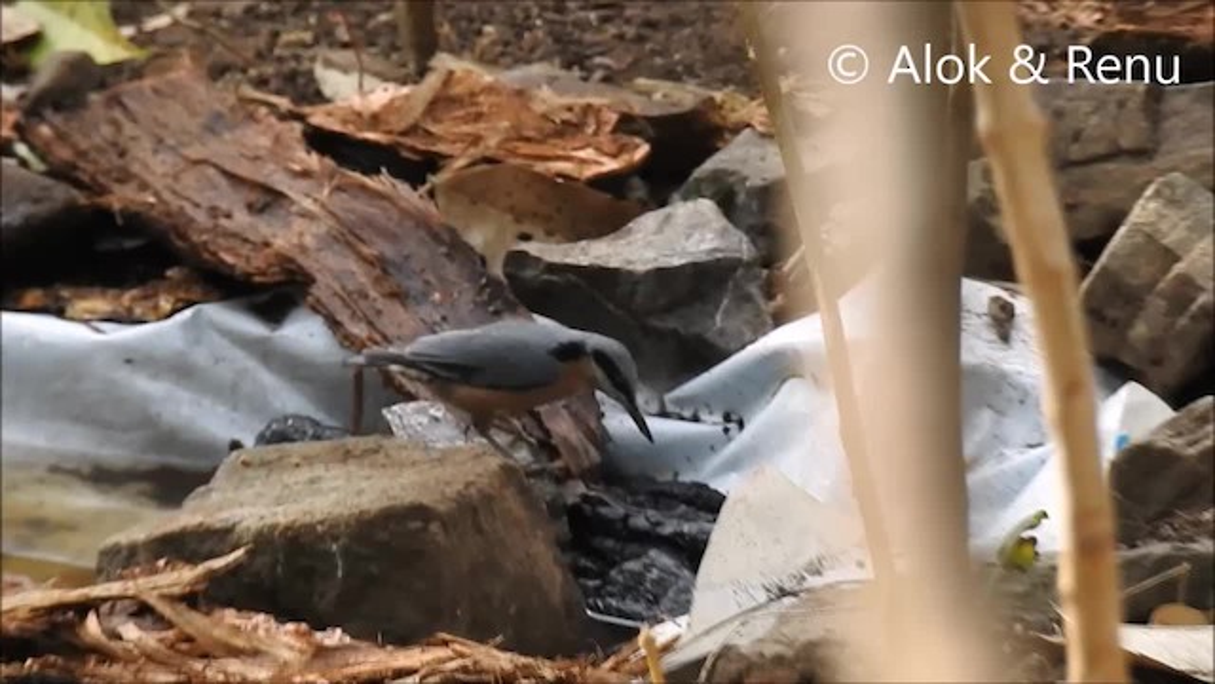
The range from the camera to the nuthatch at (515,369) is 0.993 metres.
Pixel (441,253) and the nuthatch at (515,369) are 0.155 metres apart.
The estimated depth of the rock at (374,544) from the camera is 0.865 metres.
